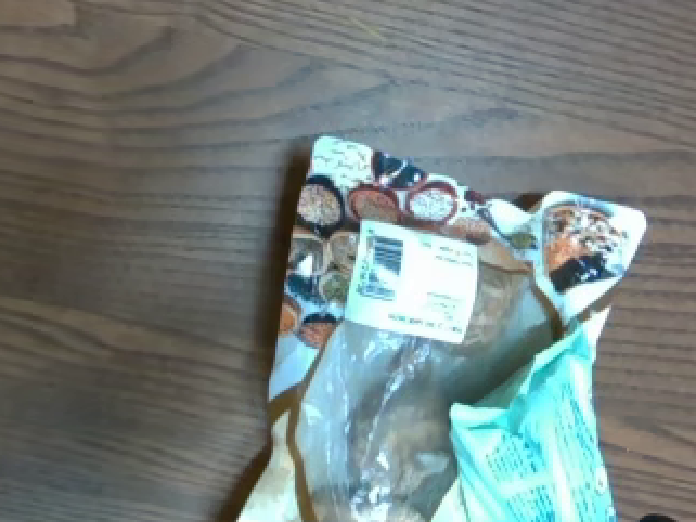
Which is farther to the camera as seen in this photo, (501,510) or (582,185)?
(582,185)

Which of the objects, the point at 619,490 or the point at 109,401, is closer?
the point at 109,401

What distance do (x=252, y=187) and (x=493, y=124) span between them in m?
0.105

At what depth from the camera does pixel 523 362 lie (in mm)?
304

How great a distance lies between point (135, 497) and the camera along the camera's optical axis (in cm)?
29.5

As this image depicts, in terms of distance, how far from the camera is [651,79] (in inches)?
12.81

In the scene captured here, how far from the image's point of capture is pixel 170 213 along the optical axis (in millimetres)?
290

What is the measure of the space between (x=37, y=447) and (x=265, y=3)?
21.1 cm

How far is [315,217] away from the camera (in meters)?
0.281

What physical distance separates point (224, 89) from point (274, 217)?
0.185 feet

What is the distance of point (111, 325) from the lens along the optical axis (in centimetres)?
28.8

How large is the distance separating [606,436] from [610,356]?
0.122 ft

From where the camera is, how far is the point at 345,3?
0.298m

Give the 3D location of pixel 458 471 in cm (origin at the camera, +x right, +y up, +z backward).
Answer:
(4.4, -8.6, -29.0)

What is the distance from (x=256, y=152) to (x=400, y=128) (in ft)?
0.200

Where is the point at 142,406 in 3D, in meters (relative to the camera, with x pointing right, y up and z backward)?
(-0.089, -0.063, -0.293)

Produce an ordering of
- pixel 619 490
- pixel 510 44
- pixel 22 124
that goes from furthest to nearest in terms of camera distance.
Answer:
pixel 619 490 → pixel 510 44 → pixel 22 124

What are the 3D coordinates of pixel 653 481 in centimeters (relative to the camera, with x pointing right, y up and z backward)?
(13.9, -10.3, -34.1)

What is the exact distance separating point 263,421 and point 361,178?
11.2cm

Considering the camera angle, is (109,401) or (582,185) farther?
(582,185)

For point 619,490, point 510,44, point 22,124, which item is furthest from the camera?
point 619,490

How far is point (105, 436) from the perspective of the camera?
29.1 centimetres

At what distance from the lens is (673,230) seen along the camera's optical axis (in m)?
0.333
